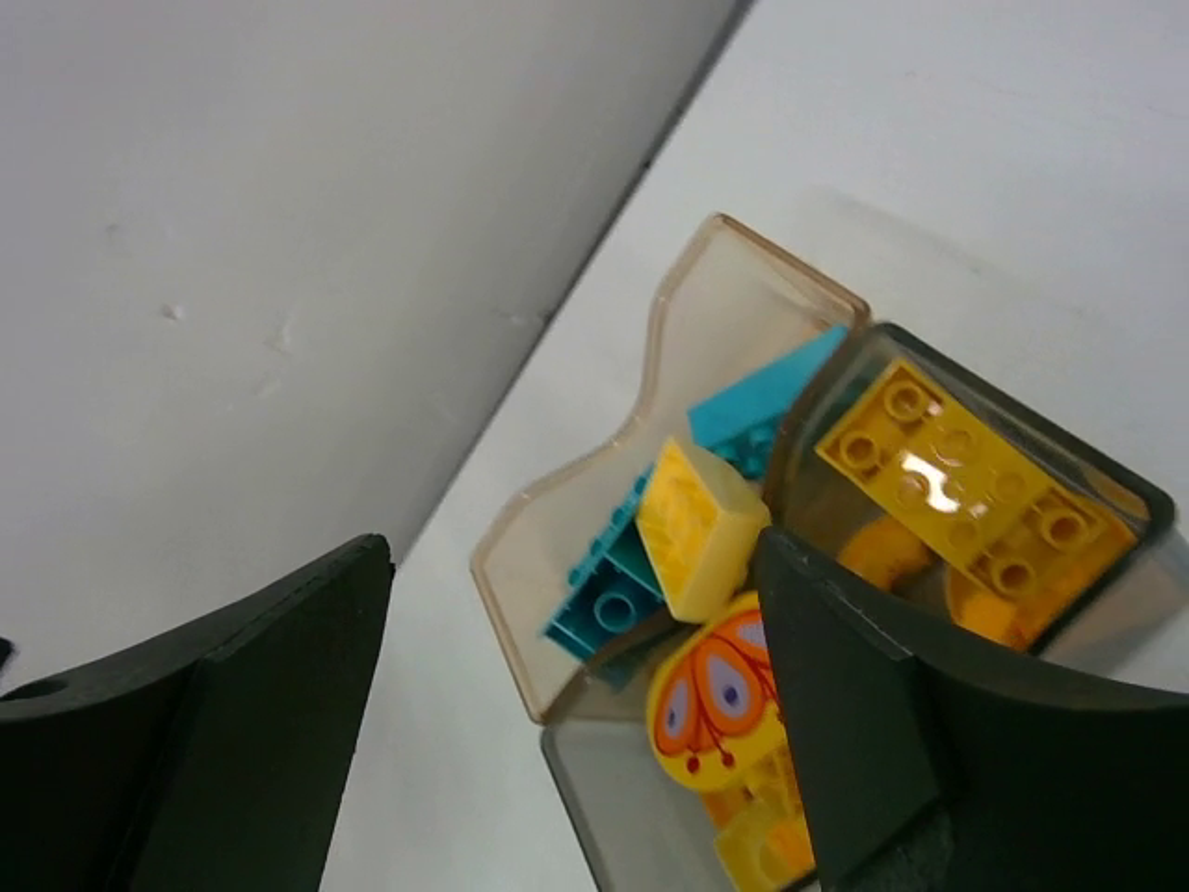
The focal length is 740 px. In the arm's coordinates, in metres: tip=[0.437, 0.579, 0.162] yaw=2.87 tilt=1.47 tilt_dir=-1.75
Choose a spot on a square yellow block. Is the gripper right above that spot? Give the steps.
Square yellow block: pixel (699, 521)
Going straight down, the gripper lands at: (869, 664)
Gap right in the picture: about -0.005 m
Gap up in the picture: about 0.026 m
Picture right, in the arm's axes = (cos(yaw), sin(yaw)) = (cos(2.87), sin(2.87)) = (-0.963, 0.268)
Picture up, in the arm's axes = (-sin(yaw), cos(yaw)) = (-0.268, -0.963)
Move = gap right * picture right + gap up * picture up = -0.005 * (-0.963, 0.268) + 0.026 * (-0.268, -0.963) = (-0.002, -0.026) m
New position = tip + move = (0.437, 0.579) + (-0.002, -0.026) = (0.435, 0.553) m
Length of the move = sqrt((-0.002)^2 + (-0.026)^2) = 0.026 m
Lined up (within 0.02 m)? 0.026 >= 0.02, so no
